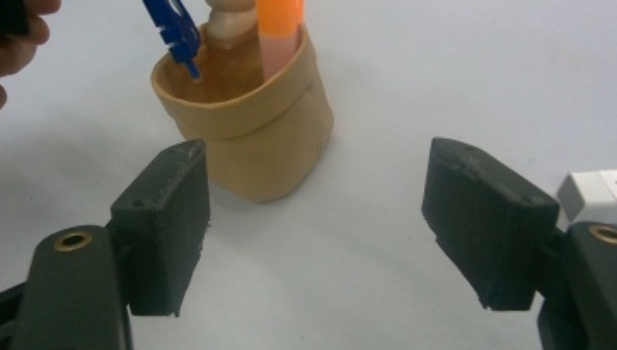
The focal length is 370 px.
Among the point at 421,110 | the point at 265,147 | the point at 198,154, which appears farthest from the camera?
the point at 421,110

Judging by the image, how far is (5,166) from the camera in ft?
0.830

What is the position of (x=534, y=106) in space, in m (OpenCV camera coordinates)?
(0.136, -0.041, 0.227)

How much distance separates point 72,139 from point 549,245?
0.292 meters

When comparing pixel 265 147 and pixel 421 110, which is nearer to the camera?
pixel 265 147

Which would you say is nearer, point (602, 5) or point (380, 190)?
point (380, 190)

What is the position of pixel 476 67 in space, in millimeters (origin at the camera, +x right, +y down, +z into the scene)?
(114, -73, 255)

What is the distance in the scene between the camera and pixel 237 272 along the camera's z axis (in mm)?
185

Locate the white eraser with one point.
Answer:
(612, 195)

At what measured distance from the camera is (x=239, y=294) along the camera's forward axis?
17.8cm

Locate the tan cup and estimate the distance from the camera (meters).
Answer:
(259, 144), 0.170 meters

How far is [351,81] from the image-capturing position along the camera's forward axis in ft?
0.862

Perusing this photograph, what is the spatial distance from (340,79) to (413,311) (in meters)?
0.164

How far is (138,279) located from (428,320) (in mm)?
131

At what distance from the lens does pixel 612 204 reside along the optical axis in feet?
0.540

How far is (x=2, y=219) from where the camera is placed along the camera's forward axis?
224mm

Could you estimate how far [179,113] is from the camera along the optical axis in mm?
157

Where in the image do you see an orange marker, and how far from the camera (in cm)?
(278,7), 14.3 cm

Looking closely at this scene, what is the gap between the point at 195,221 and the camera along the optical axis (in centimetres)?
8.8

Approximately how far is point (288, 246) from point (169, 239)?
12.1 centimetres
